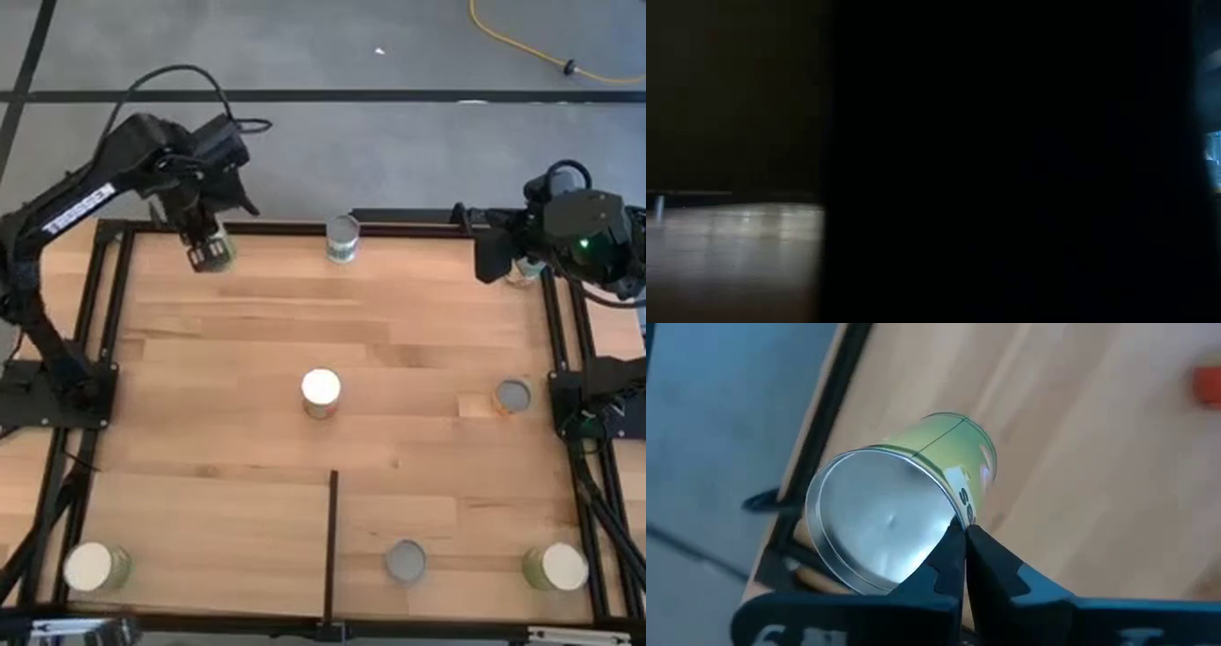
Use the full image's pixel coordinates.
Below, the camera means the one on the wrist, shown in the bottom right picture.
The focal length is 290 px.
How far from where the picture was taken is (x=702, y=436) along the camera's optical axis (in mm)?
1312

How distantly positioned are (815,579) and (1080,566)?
351 mm

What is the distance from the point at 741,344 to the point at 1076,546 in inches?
57.30

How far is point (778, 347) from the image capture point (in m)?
1.181

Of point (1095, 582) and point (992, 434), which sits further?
point (1095, 582)

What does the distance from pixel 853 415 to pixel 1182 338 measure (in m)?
0.358

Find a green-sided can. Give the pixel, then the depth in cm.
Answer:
[902, 506], 14.0 cm

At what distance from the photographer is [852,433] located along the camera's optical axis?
353mm

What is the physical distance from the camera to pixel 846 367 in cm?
32.7

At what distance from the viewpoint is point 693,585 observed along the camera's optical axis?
1518 mm

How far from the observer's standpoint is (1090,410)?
12.45 inches

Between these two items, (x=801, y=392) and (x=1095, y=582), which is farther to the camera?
(x=801, y=392)

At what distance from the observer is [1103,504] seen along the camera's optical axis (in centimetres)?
33.9

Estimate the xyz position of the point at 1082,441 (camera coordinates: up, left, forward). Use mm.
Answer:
(51, -164, 325)

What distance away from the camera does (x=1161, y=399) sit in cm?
30.5

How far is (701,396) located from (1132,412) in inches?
63.19

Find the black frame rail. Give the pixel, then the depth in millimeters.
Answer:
(821, 422), 345 millimeters

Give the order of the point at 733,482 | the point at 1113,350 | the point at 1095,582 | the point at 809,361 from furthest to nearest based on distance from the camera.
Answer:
the point at 733,482 → the point at 809,361 → the point at 1095,582 → the point at 1113,350

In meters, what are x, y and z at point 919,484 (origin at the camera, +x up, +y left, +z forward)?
(0.001, 0.008, 0.137)
